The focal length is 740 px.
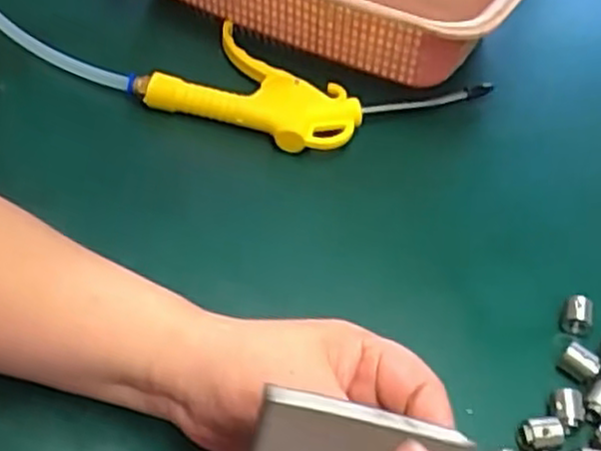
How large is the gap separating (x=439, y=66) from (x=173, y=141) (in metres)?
0.187

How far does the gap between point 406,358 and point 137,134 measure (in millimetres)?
275

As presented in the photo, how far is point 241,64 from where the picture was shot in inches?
21.07

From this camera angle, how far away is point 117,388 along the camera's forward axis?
1.072ft

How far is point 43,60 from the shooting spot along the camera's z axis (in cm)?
51.3

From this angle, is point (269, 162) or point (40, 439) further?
point (269, 162)

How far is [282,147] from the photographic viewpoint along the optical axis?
0.485 m

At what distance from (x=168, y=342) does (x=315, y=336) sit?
0.061m

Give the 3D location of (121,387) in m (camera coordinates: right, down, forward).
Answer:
(-0.078, 0.071, 0.327)

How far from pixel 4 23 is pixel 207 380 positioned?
359 mm

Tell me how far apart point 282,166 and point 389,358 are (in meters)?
0.213

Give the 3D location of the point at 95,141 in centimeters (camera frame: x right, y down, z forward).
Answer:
(-13.8, -5.7, 49.7)

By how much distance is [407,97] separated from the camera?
0.514 m

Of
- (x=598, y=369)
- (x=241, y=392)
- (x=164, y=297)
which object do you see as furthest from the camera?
(x=598, y=369)

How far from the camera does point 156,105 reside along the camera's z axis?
19.71 inches

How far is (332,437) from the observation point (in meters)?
0.234

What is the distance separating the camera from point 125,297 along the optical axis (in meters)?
0.327

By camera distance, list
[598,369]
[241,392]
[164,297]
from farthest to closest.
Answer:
[598,369]
[164,297]
[241,392]

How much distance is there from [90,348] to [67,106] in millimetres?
242

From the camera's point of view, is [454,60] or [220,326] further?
[454,60]

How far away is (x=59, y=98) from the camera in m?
0.509

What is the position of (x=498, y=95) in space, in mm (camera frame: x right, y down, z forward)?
(144, -95, 533)

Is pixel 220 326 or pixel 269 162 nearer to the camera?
pixel 220 326
